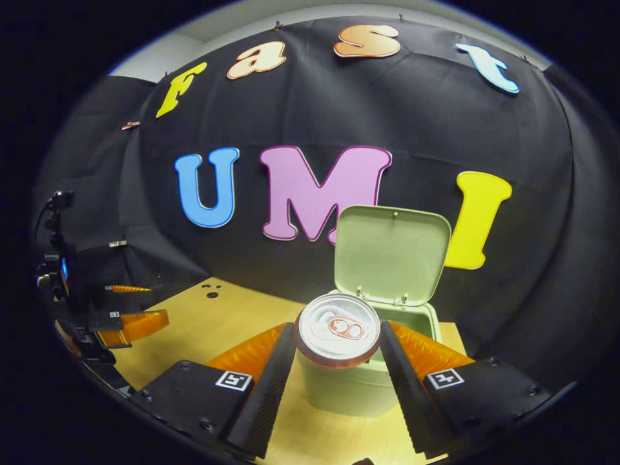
The distance between the lens and pixel (368, 146) is 43 cm.
In this photo, of pixel (371, 109) and pixel (284, 154), the one closer to the camera is pixel (371, 109).
The depth of pixel (411, 254) is 30 cm.
